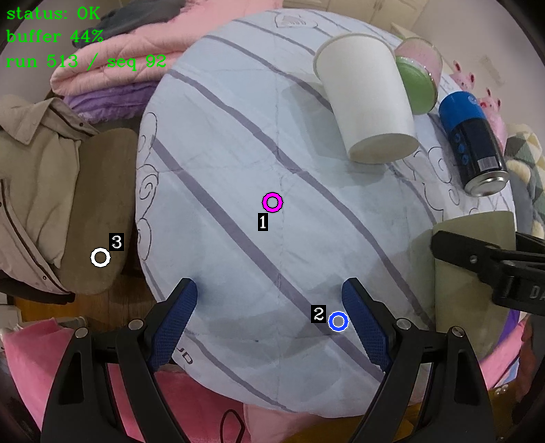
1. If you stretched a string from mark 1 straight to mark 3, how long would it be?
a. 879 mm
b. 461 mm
b
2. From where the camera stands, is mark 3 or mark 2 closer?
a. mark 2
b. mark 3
a
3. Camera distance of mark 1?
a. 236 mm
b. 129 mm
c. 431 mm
b
